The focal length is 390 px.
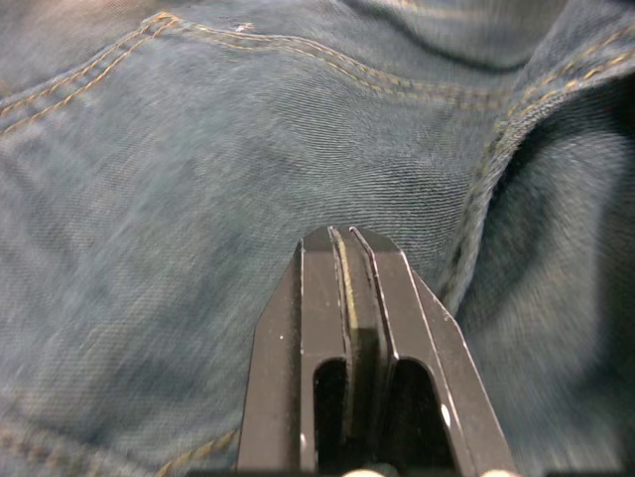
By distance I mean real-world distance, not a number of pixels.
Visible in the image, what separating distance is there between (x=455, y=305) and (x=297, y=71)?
10.7 cm

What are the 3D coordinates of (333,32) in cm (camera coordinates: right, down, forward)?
(0.9, -8.5, 16.2)

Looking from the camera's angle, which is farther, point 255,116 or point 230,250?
point 255,116

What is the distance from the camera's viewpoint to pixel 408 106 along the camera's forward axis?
13.7 centimetres

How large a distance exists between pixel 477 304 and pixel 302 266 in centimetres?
4.5

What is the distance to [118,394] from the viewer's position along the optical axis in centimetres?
8.4

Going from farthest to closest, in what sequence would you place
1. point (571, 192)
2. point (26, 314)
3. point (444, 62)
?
1. point (444, 62)
2. point (26, 314)
3. point (571, 192)

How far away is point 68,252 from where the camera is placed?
107 mm

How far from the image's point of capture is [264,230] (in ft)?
0.361

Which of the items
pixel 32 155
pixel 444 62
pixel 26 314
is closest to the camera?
pixel 26 314

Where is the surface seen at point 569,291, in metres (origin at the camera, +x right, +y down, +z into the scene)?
(0.052, 0.011, 0.076)

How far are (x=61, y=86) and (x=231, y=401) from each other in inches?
5.19

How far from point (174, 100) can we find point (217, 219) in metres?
0.055

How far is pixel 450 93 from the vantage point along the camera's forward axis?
141 mm

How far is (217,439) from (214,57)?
138 mm

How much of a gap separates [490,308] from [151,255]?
0.278 ft

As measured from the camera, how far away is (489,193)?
0.310 ft

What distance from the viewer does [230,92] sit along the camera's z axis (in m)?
0.140

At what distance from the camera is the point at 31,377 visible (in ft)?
0.282

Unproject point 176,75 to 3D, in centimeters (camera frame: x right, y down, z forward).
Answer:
(-5.2, -6.2, 14.8)

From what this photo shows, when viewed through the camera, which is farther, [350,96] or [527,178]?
[350,96]

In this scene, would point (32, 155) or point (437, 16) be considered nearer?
point (32, 155)

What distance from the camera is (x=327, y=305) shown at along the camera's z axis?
63mm
